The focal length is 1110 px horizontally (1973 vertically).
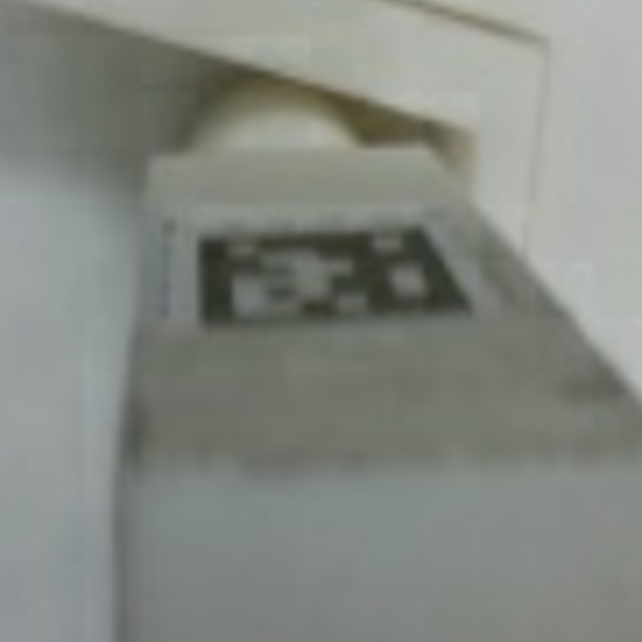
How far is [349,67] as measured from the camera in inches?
4.98

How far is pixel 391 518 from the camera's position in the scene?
6.1 centimetres

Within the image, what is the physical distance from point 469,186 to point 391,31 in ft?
0.045

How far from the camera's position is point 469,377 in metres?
0.065

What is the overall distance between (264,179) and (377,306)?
0.031 meters

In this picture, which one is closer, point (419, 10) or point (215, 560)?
point (215, 560)

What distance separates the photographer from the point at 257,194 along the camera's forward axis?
3.92 inches

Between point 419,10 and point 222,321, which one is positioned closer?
point 222,321

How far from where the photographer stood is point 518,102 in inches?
5.08

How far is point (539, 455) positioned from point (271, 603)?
0.050 feet

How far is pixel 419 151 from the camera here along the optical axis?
0.128m

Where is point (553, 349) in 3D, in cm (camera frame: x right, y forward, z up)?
(1.4, 6.7, -0.1)

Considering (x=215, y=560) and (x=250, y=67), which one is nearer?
(x=215, y=560)

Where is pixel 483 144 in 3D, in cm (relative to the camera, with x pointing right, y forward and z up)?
(1.9, 12.9, 1.1)

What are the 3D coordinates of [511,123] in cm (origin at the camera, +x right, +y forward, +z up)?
(2.2, 12.9, 1.3)

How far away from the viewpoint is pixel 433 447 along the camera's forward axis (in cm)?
6.2

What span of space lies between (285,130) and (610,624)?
0.071 metres

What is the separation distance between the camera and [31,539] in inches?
6.09

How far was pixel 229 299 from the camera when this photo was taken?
7.5 cm
